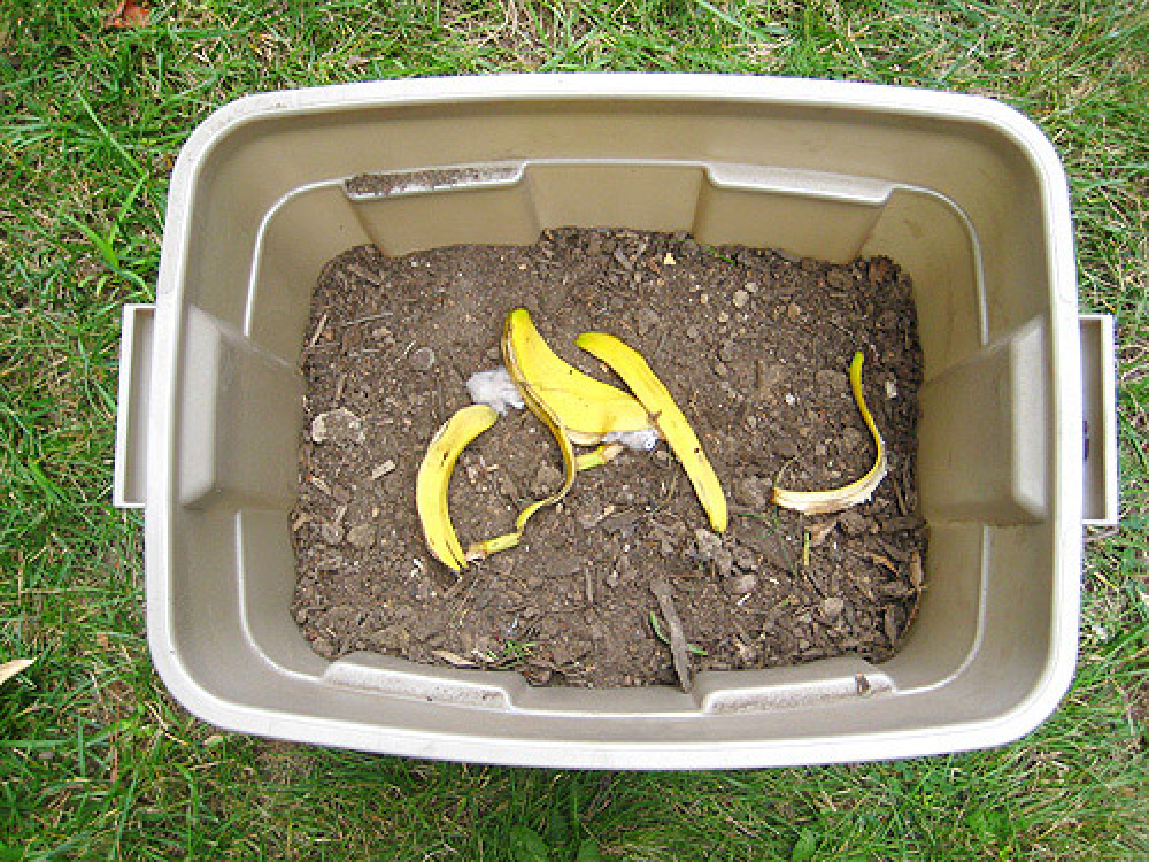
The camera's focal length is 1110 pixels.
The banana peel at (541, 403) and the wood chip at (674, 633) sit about 7.6 inches from each other.
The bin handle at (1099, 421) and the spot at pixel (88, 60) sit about 33.5 inches from each other.
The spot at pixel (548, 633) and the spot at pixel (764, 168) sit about 14.4 inches from each other.
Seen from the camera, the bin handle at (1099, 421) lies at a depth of 27.7 inches.
